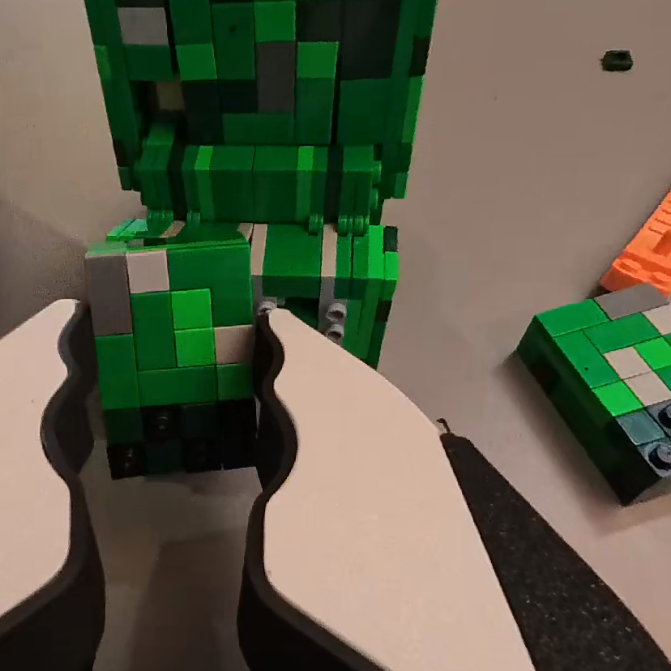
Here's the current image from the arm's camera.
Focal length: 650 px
Query: please estimate depth for the surface at x=557, y=352
Options: 467 mm | 183 mm | 746 mm | 292 mm
Result: 183 mm
Query: please estimate depth for the green foot block @ x=174, y=360
Options: 62 mm | 127 mm | 260 mm | 531 mm
Result: 127 mm
Query: please estimate depth for the surface at x=364, y=532
Options: 160 mm | 80 mm | 113 mm | 226 mm
Result: 80 mm
Query: please estimate depth for the surface at x=498, y=502
Options: 89 mm | 59 mm
Result: 89 mm
Query: please estimate depth for the surface at x=22, y=527
Options: 45 mm | 70 mm
Result: 70 mm
Query: please estimate depth for the surface at x=2, y=472
Options: 324 mm | 76 mm | 157 mm
Result: 76 mm
Query: If I drew a straight line from the green foot block @ x=174, y=360 to the surface at x=230, y=342, how long would it be?
Options: 12 mm | 24 mm
Result: 12 mm
Query: Given 240 mm, is the surface at x=230, y=342 nearer the camera than that?
Options: No | Yes
Result: Yes
